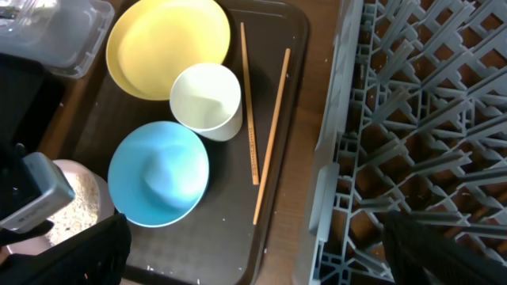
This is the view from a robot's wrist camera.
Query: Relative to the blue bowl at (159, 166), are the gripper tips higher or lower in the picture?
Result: lower
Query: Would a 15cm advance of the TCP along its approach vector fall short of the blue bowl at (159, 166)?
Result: yes
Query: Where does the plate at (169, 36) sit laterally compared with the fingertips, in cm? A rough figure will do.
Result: 13cm left
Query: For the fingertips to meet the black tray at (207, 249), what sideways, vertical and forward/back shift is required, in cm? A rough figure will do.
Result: 5cm left, then 17cm down, then 15cm forward
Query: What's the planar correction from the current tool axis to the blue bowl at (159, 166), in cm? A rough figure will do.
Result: 12cm left, then 10cm down
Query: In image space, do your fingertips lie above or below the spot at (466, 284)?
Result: above
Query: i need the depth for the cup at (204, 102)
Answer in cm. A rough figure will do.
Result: 34cm
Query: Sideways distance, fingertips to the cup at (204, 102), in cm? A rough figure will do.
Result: 6cm left
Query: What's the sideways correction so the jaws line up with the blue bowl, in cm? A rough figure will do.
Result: 12cm left
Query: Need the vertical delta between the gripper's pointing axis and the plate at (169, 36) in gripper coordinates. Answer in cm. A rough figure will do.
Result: 6cm up
